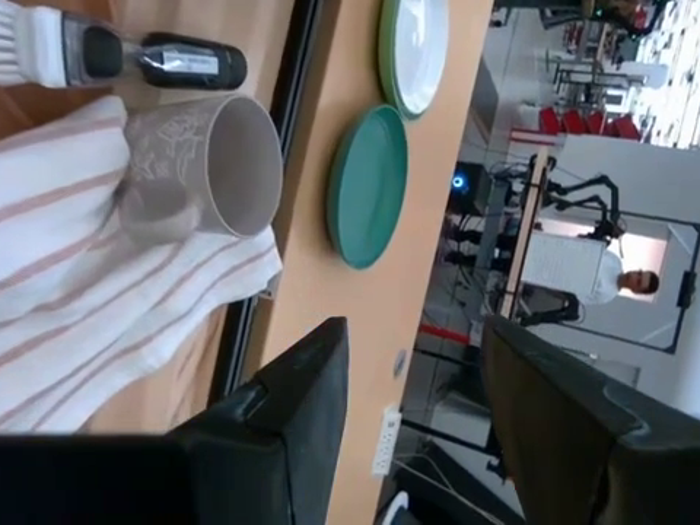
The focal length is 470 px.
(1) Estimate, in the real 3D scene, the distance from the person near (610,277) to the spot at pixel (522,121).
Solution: 8.6ft
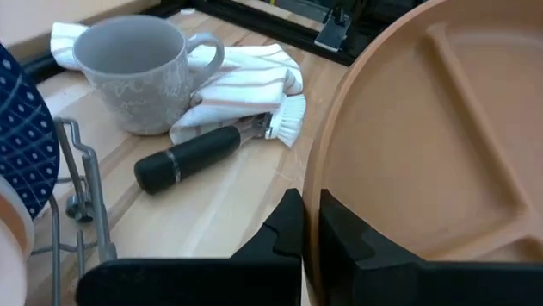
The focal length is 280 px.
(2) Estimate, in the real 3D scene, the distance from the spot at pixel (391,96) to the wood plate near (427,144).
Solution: 0.1ft
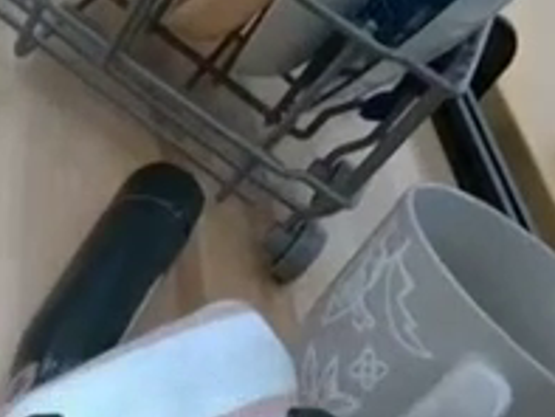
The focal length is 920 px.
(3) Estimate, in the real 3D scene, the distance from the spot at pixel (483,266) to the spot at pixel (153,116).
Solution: 0.5ft
